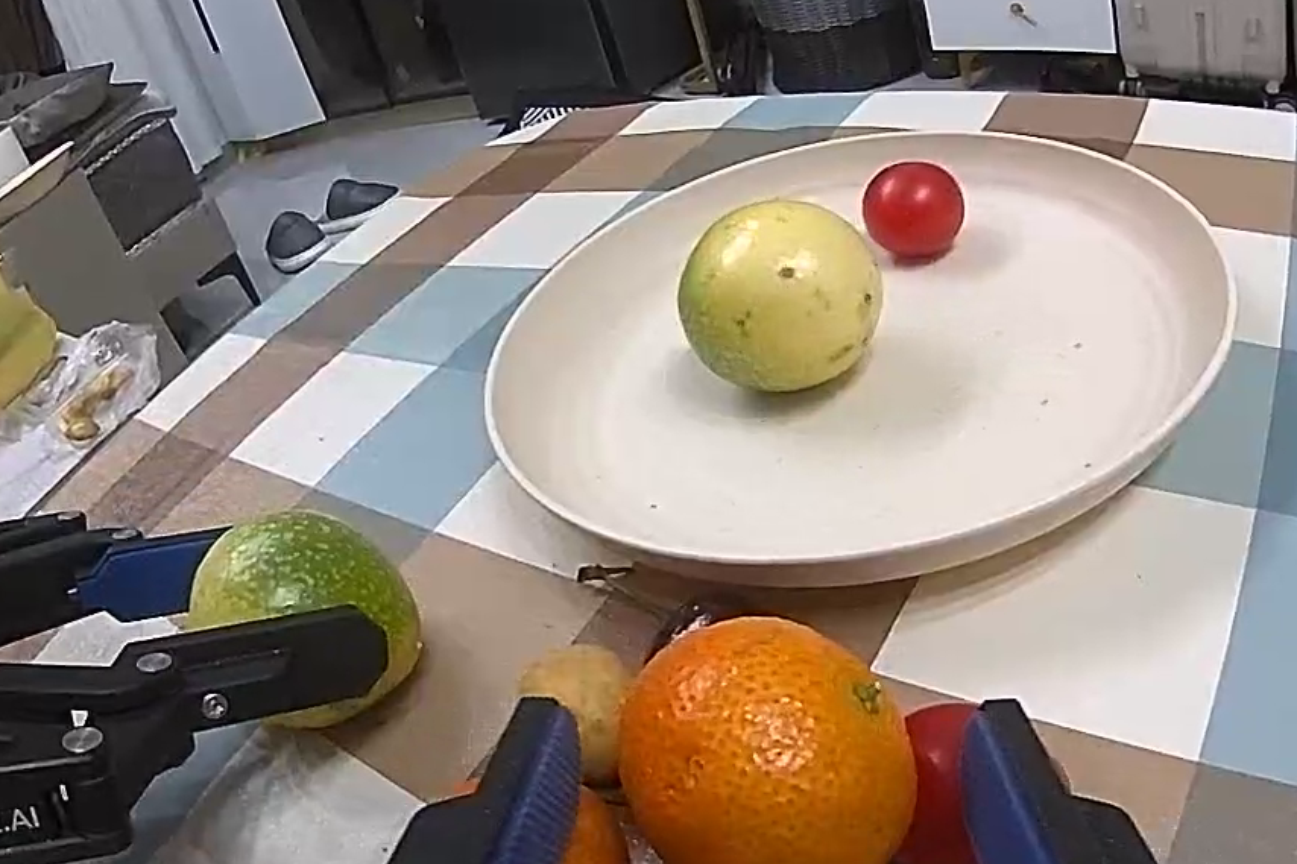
**Question:** Suppose you tipped the photo onto its side so its top edge faced right. Which of the orange at <767, 764> or the red fruit at <912, 202> would sit nearer the left edge? Format: JSON
**Answer:** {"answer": "the orange"}

**Question:** A list sorted from nearest to farthest from the camera puts the red fruit at <912, 202> before the orange at <767, 764>. Is that order correct or wrong? Format: JSON
**Answer:** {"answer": "wrong"}

**Question:** Suppose a radar at the camera lens pinged once. Would the echo off the orange at <767, 764> arrive before the echo off the red fruit at <912, 202>? Format: JSON
**Answer:** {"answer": "yes"}

